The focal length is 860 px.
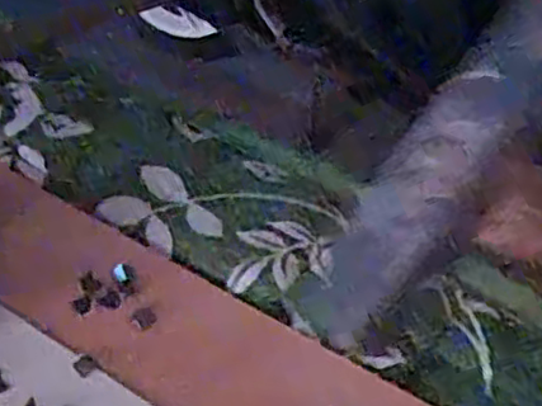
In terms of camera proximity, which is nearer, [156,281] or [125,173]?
[156,281]

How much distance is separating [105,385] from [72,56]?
0.25 m

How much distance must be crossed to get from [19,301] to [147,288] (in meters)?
0.06

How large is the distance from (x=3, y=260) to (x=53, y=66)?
17.1 cm

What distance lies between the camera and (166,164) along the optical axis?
1.461 ft

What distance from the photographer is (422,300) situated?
403 millimetres

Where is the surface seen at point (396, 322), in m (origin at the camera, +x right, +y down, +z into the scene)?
(0.056, 0.054, 0.393)

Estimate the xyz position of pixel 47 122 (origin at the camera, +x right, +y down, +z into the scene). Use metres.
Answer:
(-0.123, -0.044, 0.467)

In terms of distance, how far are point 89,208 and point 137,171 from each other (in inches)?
1.25

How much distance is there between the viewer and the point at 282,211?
42.9 centimetres

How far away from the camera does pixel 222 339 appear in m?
0.37

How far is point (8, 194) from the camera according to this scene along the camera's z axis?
0.42 m

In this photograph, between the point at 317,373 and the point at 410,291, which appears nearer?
the point at 317,373

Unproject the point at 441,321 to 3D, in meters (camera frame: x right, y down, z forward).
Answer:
(0.076, 0.053, 0.395)

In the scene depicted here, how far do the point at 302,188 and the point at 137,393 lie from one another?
5.85 inches

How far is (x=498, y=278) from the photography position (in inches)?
16.29

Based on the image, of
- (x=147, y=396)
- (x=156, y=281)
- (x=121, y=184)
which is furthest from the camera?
(x=121, y=184)

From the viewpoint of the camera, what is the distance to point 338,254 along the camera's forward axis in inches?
16.34

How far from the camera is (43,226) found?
40.7cm

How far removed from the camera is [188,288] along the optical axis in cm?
39.2

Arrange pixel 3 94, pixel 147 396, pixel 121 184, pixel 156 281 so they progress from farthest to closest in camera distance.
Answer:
pixel 3 94 > pixel 121 184 > pixel 156 281 > pixel 147 396

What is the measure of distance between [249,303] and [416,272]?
85 mm

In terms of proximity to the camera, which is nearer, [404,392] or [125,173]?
[404,392]
